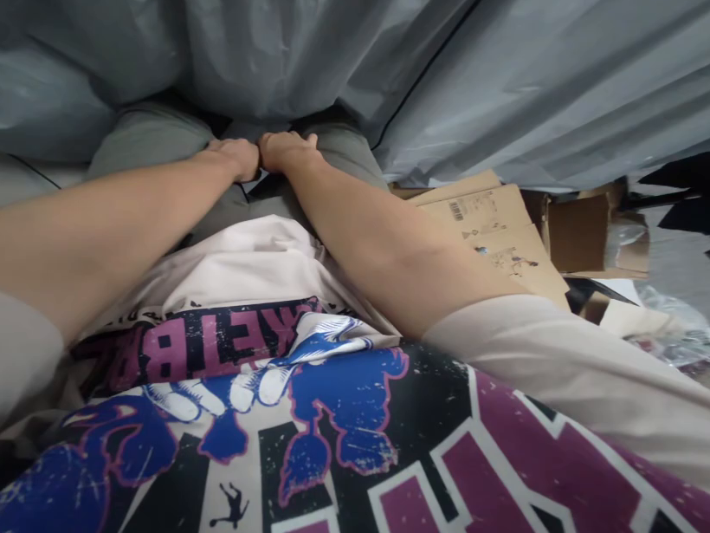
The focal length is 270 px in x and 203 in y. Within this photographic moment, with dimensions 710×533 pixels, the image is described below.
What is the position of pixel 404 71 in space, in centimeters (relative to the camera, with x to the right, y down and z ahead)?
(6.2, -33.3, 36.1)

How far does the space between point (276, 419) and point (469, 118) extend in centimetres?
57.8

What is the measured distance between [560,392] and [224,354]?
168 mm

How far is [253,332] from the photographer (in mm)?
185

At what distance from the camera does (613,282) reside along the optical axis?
137.7 cm

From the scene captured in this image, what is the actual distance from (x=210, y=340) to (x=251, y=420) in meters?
0.070

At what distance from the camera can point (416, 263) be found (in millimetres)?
196

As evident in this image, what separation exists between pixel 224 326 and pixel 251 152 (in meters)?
0.349

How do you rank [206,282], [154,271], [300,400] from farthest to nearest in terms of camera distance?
[154,271] > [206,282] > [300,400]

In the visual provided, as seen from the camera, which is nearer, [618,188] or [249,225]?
[249,225]

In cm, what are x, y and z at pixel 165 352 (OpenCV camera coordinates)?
(-11.3, 6.8, 14.9)

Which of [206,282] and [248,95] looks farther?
[248,95]

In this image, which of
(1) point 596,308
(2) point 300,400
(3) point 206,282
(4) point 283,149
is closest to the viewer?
(2) point 300,400

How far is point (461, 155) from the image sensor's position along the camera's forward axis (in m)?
0.611

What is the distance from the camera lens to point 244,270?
196mm

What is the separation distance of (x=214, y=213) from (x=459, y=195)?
644 mm

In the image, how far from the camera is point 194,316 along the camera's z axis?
0.530 feet

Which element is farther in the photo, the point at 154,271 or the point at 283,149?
the point at 283,149

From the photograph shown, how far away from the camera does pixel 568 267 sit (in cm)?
101.4

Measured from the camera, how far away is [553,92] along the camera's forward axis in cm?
46.4

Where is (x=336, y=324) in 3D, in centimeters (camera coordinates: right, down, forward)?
(-1.1, 4.4, 15.7)

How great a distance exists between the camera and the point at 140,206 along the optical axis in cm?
17.1

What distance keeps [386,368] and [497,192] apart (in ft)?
2.662
